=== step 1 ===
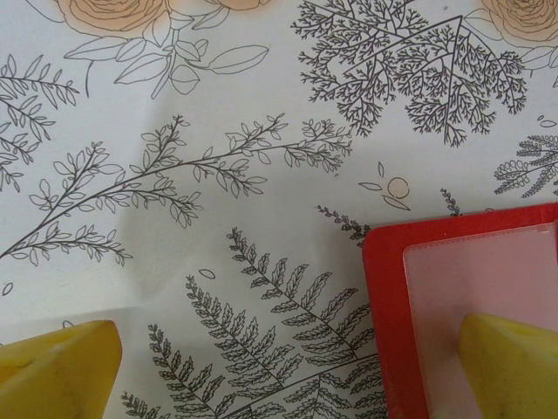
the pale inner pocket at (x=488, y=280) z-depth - 110 millimetres.
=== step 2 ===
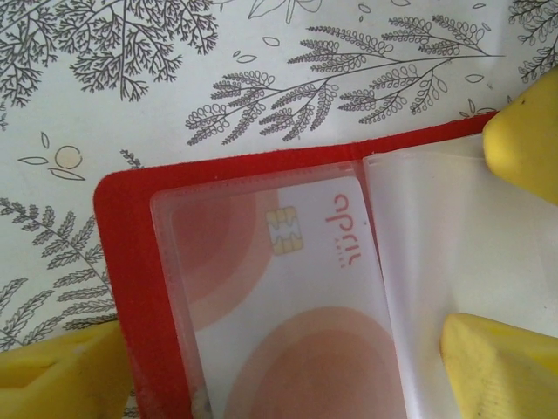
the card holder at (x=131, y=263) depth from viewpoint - 84 millimetres.
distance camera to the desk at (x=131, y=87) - 104 millimetres.
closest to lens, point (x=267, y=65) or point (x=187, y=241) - Point (x=187, y=241).
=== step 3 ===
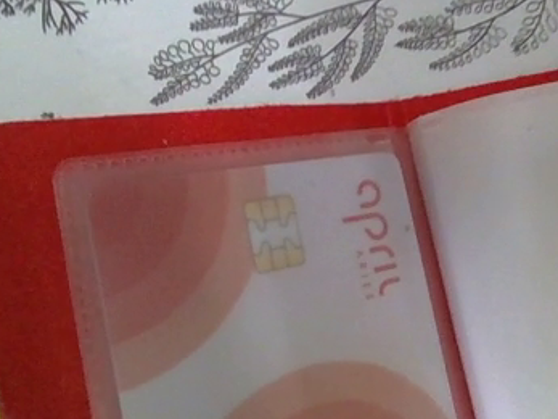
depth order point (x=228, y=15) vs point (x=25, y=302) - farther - Point (x=228, y=15).
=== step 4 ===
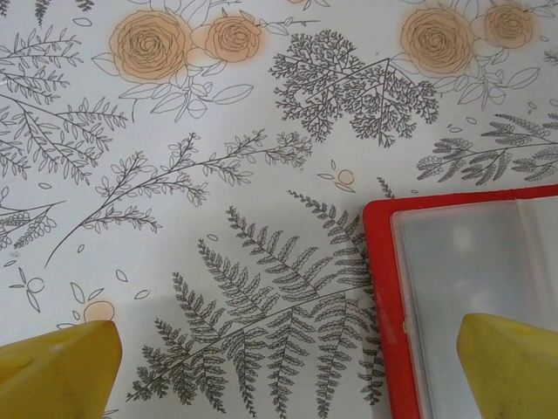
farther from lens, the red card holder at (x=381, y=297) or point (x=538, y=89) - Point (x=538, y=89).
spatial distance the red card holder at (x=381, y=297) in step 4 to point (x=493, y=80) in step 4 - 129 millimetres.
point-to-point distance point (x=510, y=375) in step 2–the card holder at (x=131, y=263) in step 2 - 86 millimetres.
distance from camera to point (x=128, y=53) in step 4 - 167 millimetres.
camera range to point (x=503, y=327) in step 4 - 80 millimetres.
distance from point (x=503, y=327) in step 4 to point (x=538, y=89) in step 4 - 155 millimetres.
